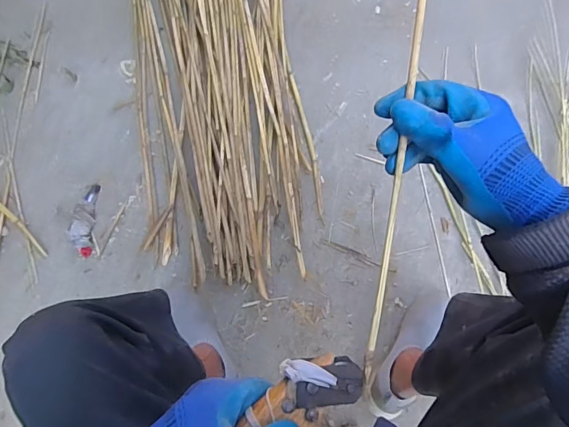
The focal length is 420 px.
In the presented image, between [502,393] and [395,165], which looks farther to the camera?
[502,393]

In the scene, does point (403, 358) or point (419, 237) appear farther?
point (419, 237)

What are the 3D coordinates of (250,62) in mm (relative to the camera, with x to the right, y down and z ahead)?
(-82, -361, 996)

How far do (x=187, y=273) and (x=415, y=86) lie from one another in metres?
0.683

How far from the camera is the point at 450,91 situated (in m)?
0.324

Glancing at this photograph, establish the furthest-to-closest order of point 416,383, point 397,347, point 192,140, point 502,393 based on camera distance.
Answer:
point 192,140, point 397,347, point 416,383, point 502,393

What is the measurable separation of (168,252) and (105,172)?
0.800 ft

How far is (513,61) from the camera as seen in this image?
3.362 ft

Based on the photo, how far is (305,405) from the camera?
0.315 metres

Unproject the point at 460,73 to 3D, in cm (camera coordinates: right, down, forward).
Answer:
(43.5, -34.7, 103.2)

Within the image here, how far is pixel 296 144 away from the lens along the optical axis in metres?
0.931

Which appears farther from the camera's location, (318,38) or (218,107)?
(318,38)

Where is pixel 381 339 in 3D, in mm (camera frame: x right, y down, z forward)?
(201, 260, 861)

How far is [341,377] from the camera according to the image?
0.327 meters

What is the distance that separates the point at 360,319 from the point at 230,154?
45.0 centimetres

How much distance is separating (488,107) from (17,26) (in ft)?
3.893

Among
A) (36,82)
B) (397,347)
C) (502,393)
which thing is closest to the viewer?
(502,393)

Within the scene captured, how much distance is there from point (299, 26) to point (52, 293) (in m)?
0.862

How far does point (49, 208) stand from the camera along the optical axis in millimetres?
921

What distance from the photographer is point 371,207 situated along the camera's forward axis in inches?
37.13

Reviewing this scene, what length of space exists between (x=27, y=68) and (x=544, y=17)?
1283 mm

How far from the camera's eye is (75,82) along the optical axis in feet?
3.313

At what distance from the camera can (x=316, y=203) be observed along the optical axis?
0.944 meters
